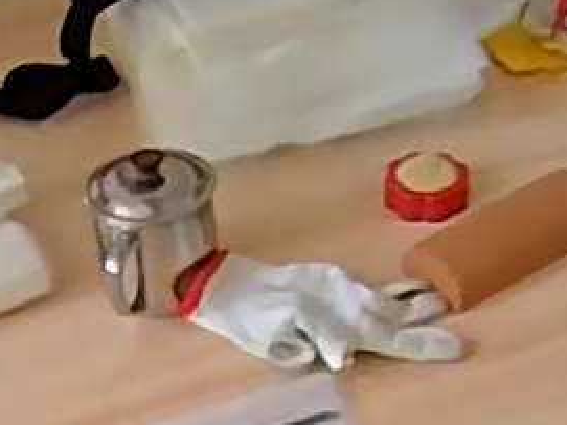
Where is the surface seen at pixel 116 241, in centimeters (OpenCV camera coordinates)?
(-11.2, 2.0, 87.1)

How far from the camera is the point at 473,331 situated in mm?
866

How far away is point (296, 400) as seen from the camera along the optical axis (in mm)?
832

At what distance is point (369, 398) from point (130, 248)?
19.0 centimetres

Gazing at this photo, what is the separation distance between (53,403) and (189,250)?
5.40 inches

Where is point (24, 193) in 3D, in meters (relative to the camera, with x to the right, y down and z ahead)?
(-0.190, -0.014, 0.950)

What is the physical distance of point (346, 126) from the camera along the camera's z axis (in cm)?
105.1

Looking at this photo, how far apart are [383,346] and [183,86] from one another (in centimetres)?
29.7

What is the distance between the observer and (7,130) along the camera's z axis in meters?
1.098

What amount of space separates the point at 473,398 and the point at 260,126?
1.026 feet

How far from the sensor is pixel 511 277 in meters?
0.887

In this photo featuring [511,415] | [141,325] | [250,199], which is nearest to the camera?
[511,415]

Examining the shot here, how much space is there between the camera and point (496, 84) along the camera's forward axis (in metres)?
1.125

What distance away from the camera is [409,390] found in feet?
2.751

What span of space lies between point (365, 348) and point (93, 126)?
36.2 cm

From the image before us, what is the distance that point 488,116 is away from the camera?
1.100 m

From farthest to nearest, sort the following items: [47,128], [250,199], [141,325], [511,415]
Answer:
[47,128] > [250,199] > [141,325] > [511,415]

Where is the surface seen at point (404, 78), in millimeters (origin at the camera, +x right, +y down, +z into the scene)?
(99, -109, 1049)

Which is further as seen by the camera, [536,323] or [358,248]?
[358,248]

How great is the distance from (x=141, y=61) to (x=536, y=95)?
0.339 meters

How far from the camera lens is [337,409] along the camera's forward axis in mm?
828

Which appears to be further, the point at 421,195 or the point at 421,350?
the point at 421,195

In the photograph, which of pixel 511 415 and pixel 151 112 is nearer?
pixel 511 415
